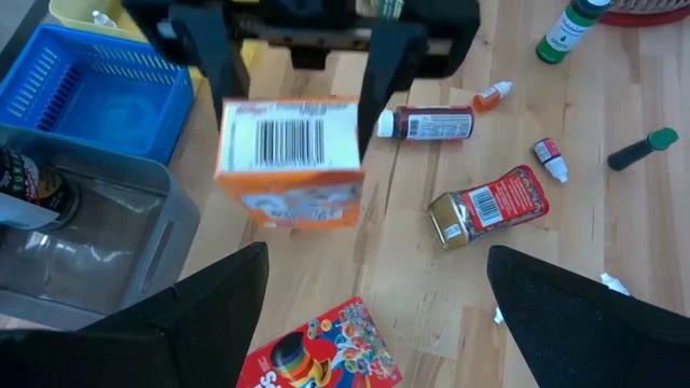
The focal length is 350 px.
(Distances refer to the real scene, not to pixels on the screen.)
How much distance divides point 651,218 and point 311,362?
36.8cm

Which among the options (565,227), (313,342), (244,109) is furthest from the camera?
(565,227)

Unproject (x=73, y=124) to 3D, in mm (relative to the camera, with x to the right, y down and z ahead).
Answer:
(-288, -77, 363)

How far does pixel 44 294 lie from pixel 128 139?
16.3cm

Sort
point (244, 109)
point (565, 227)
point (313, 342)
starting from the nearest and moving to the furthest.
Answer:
1. point (244, 109)
2. point (313, 342)
3. point (565, 227)

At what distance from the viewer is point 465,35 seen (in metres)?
0.184

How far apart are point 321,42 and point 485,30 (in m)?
0.310

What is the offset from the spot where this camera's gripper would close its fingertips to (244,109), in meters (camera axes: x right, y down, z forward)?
(-0.061, -0.062, 0.061)

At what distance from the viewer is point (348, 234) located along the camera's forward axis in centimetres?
33.9

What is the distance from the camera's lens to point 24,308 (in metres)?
0.308

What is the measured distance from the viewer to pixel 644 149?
0.332 metres

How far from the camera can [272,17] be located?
19.1cm

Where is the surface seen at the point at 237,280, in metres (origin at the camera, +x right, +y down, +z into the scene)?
(-0.026, 0.020, 0.083)

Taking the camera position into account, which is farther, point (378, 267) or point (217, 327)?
point (378, 267)

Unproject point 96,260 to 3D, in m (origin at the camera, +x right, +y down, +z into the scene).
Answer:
(-0.235, 0.058, 0.323)

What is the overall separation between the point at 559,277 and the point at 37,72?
457 mm

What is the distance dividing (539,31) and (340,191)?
1.309 feet

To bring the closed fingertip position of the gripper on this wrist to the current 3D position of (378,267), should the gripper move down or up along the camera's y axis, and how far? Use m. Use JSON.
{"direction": "down", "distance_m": 0.047}

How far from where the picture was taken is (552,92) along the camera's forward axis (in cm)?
39.9

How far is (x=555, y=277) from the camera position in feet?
0.264

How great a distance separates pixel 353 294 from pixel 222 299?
0.257 metres

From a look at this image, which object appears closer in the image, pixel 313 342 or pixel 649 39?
pixel 313 342

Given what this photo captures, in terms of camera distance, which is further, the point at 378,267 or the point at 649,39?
the point at 649,39

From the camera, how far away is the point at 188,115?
37.2 centimetres

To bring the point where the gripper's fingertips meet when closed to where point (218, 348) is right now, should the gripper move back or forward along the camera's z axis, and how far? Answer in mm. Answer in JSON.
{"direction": "back", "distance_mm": 34}

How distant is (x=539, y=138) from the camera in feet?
1.248

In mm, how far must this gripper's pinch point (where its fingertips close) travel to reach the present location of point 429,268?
238
